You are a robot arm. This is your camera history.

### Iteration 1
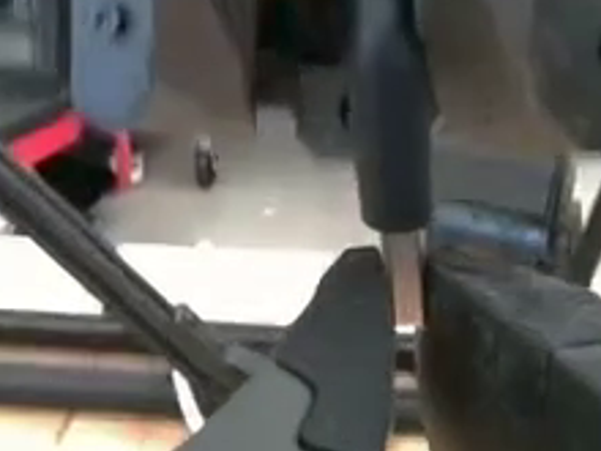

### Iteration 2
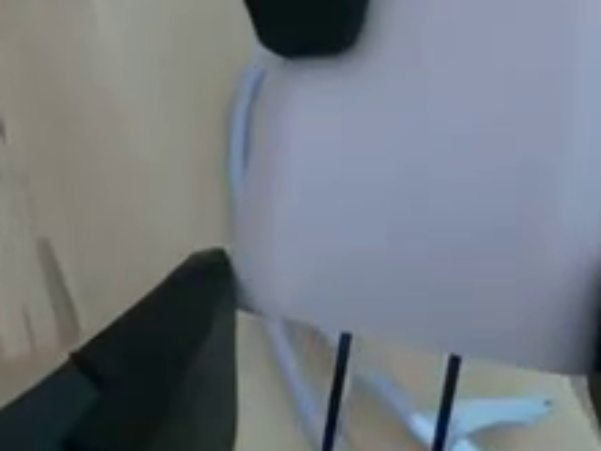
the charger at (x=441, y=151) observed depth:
9.8 cm
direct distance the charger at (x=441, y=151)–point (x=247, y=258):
2.5 cm
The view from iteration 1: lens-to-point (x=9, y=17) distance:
16.0 cm
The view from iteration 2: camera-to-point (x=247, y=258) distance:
10.3 cm
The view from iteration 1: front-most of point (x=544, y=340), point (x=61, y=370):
Point (x=544, y=340)
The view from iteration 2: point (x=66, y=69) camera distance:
25.6 cm
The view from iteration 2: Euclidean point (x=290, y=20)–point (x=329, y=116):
1.2 cm
